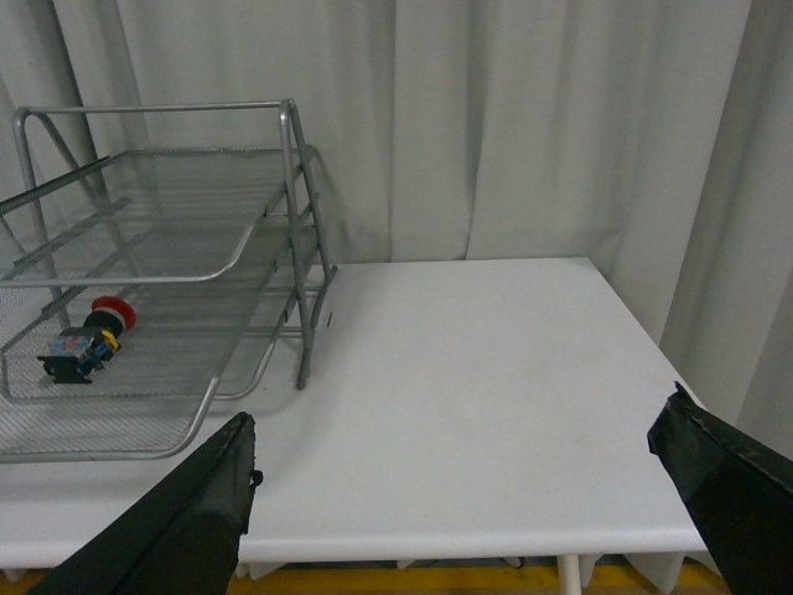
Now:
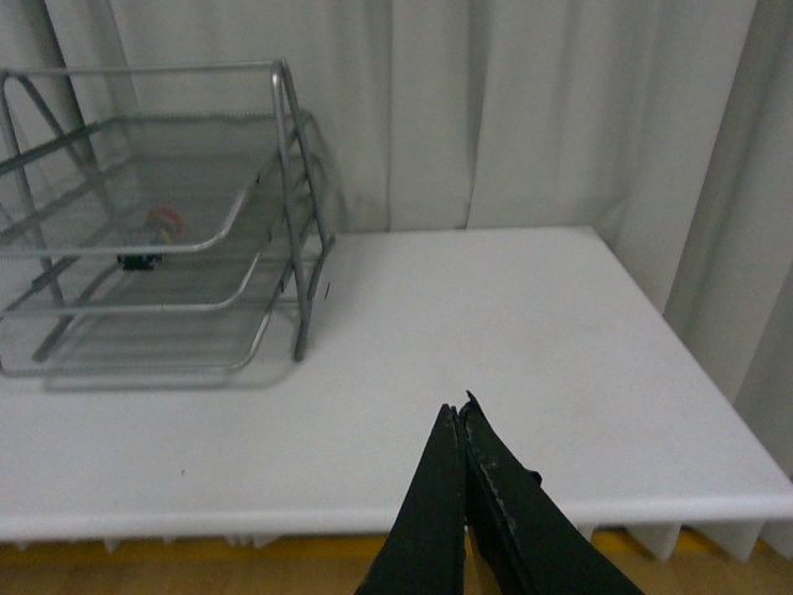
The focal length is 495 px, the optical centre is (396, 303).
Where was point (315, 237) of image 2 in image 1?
[318, 267]
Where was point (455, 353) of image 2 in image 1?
[455, 382]
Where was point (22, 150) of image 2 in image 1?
[38, 183]
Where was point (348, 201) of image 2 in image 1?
[351, 232]
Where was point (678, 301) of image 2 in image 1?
[675, 331]
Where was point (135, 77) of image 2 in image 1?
[148, 113]
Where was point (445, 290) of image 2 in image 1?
[445, 320]
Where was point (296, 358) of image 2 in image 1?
[299, 386]
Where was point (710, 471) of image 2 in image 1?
hidden
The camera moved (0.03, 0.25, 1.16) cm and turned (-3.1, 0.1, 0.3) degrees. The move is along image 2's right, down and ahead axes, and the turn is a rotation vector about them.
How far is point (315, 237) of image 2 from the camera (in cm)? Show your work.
Match in image 1: (318, 267)
Lens distortion: small
Without the rotation = (318, 267) rotated by (3.1, -0.1, -0.3) degrees = (316, 240)
Disparity in y = 240 − 237 = 3 px, too small to triangulate
Estimated depth ≈ 71.4 cm
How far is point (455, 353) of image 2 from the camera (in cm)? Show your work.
Match in image 1: (455, 382)
Lens distortion: small
Without the rotation = (455, 382) rotated by (3.1, -0.1, -0.3) degrees = (454, 354)
Disparity in x = 454 − 455 = -1 px, too small to triangulate
Estimated depth ≈ 51.1 cm
